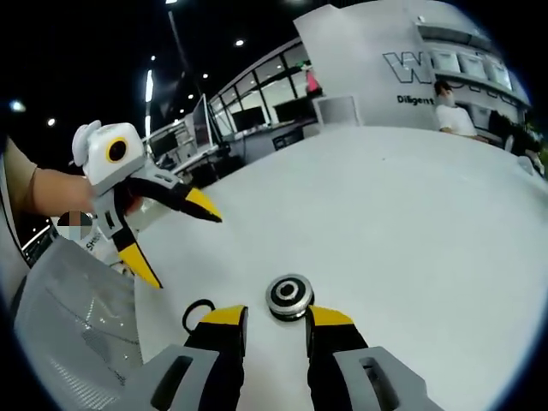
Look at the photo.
Q1. camera to the surface at 275,99 distance pls
Roughly is fine. Tell me briefly.
A1. 126 inches from the camera.

Q2. Range to the surface at 284,341? Roughly is fine. Tell me briefly.
A2. Maybe 5 inches.

Q3. Can you measure the surface at 236,175 to the surface at 212,163? Roughly is fine. Answer in a sentence.
A3. The distance is about 97 inches.

Q4. Which has more distance from the camera: the surface at 236,175 or the surface at 395,324? Tell me briefly.
A4. Looks like the surface at 236,175.

Q5. Let me know the depth of the surface at 146,143. Roughly is fine. Answer in a sentence.
A5. It's about 135 inches away.

Q6. Range to the surface at 212,163? Roughly is fine. Tell me briefly.
A6. About 109 inches from the camera.

Q7. Tell me how far it is between the surface at 395,324 and the surface at 146,143. Roughly is fine. Answer in a sentence.
A7. My estimate is 201 inches.

